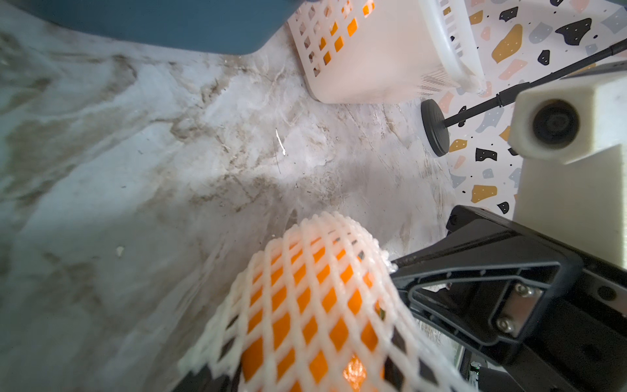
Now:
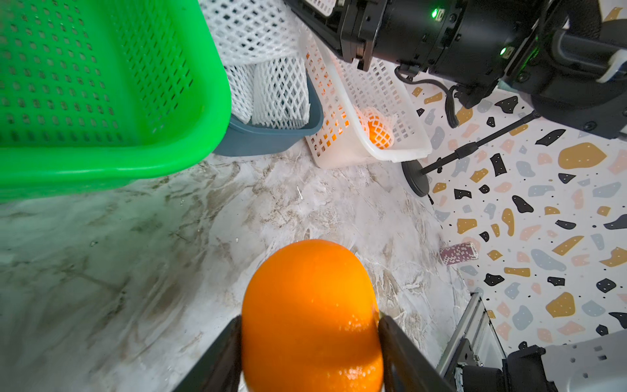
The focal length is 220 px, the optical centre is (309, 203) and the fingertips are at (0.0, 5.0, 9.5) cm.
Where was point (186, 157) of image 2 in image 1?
out of view
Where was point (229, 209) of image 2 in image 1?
[97, 173]
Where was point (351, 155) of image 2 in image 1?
[386, 69]
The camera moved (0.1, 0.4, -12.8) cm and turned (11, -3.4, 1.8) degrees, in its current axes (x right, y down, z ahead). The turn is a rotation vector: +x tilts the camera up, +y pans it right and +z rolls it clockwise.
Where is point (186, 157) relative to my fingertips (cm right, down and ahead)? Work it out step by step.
Same point in image 1: out of view, so can't triangulate
Estimated depth ≈ 11.5 cm
Right of the camera = (x - centre x) × depth / focal length = (186 - 309) × 11.5 / 220 = -6.4 cm
Down from the camera = (y - centre y) × depth / focal length = (157 - 203) × 11.5 / 220 = -2.4 cm
Offset = (right, down, depth) - fingertips = (-6.4, -2.4, 11.5) - (0.0, 5.0, 9.5) = (-6.4, -7.4, 2.0) cm
Would closing now pinch that exact spot? no
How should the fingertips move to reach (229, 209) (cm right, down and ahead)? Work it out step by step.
Same point in image 1: (97, 173)
Lens distortion: small
Without the rotation = (97, 173) rotated by (-11, 3.4, -1.8) degrees = (122, 222)
Shift in x = 122 - 229 = -107 px
Pixels from centre = 122 - 309 = -187 px
Depth = (focal length × move right - pixels from centre × move ahead) / shift = (220 × 0.1 - (-187) × (-12.8)) / (-107) = (22 - 2393.6) / (-107) = -2371.6 / (-107) = 22.2 cm
Right of the camera = (x - centre x) × depth / focal length = (229 - 309) × 22.2 / 220 = -8.1 cm
Down from the camera = (y - centre y) × depth / focal length = (209 - 203) × 22.2 / 220 = 0.6 cm
Offset = (right, down, depth) - fingertips = (-8.1, 0.6, 22.2) - (0.0, 5.0, 9.5) = (-8.1, -4.4, 12.7) cm
Would closing now pinch that exact spot? no
